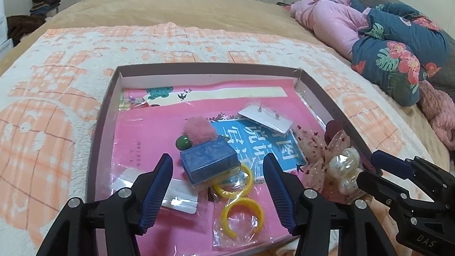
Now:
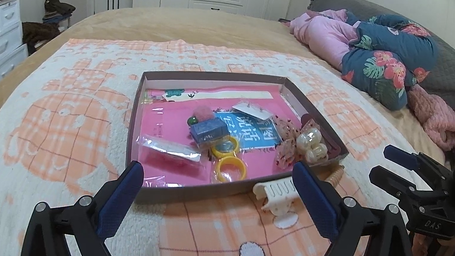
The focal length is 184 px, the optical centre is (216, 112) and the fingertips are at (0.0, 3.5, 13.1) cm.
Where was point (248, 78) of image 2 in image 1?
[255, 70]
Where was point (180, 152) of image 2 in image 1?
[166, 197]
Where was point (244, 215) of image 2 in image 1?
out of view
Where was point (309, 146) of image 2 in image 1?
[345, 173]
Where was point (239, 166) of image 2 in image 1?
[254, 210]
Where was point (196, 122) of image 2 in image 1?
[188, 146]
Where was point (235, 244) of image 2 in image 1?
out of view
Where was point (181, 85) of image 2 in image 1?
[169, 82]
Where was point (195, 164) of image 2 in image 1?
[189, 216]
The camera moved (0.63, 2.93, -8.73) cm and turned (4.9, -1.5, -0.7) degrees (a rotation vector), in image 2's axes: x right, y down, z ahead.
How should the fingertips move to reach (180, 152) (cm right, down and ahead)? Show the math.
Match in image 1: (166, 197)
Lens distortion: too large to triangulate
Estimated depth ≈ 20.8 cm
Right of the camera ≈ -4.2 cm
Down from the camera ≈ 4.6 cm
Offset = (right, down, depth) - fingertips = (-4.2, 4.6, 20.8) - (0.0, 3.5, 13.1) = (-4.2, 1.1, 7.7) cm
Between the fingers? no
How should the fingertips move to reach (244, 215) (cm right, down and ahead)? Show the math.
Match in image 1: out of view, so can't triangulate
Estimated depth ≈ 17.5 cm
Right of the camera ≈ 3.0 cm
Down from the camera ≈ 11.0 cm
Offset = (right, down, depth) - fingertips = (3.0, 11.0, 17.5) - (0.0, 3.5, 13.1) = (3.0, 7.5, 4.4) cm
Between the fingers? no
